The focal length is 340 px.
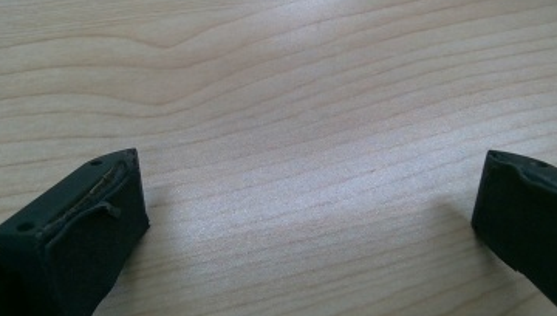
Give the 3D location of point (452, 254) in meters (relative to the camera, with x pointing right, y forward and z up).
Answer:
(0.047, 0.092, -0.026)

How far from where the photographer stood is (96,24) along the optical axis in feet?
0.410

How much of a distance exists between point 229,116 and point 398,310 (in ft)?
0.241

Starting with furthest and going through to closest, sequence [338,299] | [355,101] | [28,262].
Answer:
[355,101], [338,299], [28,262]

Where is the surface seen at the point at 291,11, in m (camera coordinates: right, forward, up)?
(0.005, 0.128, 0.056)

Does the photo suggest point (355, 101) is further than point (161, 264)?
Yes

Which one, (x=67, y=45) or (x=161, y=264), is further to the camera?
(x=67, y=45)

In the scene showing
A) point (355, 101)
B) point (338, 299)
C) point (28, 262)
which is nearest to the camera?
point (28, 262)

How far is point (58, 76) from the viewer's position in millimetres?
115

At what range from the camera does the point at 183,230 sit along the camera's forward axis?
0.308 feet

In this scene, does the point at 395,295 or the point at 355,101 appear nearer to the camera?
the point at 395,295

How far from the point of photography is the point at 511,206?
7.0cm

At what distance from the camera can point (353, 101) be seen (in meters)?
0.112

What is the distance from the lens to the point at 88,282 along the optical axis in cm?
6.4

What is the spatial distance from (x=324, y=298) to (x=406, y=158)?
48 mm

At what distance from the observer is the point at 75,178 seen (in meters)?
0.069

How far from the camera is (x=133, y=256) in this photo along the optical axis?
0.298 ft

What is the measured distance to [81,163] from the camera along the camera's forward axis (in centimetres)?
10.2

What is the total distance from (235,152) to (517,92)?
0.097m

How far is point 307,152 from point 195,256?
4.4cm

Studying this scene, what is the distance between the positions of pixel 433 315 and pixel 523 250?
0.029 metres

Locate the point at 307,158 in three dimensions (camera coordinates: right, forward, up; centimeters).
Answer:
(0.9, 10.3, 0.0)
